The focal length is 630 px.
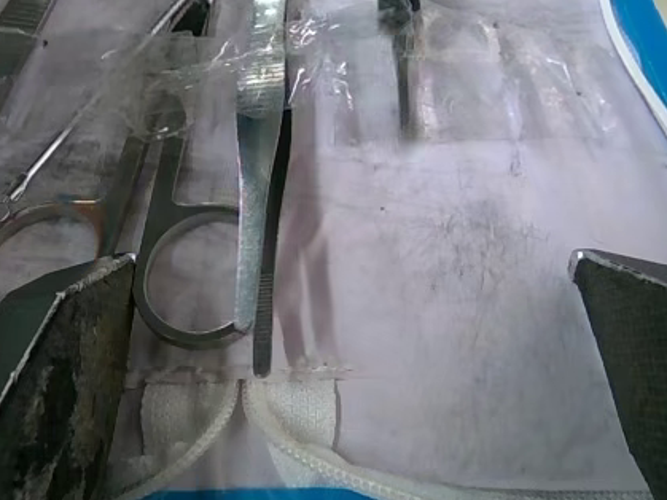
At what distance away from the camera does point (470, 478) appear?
88mm

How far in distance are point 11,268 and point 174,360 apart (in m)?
0.034

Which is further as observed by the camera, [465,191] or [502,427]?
[465,191]

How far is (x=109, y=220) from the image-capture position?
108 mm

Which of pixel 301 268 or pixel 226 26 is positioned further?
pixel 226 26

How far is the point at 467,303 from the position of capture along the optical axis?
102 millimetres

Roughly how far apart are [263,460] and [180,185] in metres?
0.052

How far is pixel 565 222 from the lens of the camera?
0.366 ft

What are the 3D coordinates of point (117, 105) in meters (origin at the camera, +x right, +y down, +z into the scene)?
(-0.044, -0.029, 0.123)

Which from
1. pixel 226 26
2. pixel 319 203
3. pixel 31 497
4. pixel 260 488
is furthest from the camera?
pixel 226 26

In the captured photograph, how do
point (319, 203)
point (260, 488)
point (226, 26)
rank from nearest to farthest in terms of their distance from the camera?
point (260, 488) < point (319, 203) < point (226, 26)

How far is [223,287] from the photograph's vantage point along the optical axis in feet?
0.337

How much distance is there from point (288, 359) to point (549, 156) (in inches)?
2.49

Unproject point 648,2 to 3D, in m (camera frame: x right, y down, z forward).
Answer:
(0.080, -0.063, 0.159)

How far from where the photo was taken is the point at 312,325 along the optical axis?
0.098 meters

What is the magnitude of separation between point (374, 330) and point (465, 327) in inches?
0.57

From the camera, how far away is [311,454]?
0.087 metres

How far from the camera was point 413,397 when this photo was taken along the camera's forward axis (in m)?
0.093

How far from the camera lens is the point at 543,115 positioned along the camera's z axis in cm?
12.5

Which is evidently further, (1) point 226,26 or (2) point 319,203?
(1) point 226,26

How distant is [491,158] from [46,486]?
0.091 m

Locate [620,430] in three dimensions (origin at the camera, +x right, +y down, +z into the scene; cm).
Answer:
(4.1, 2.6, 9.1)

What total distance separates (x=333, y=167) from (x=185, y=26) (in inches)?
2.11
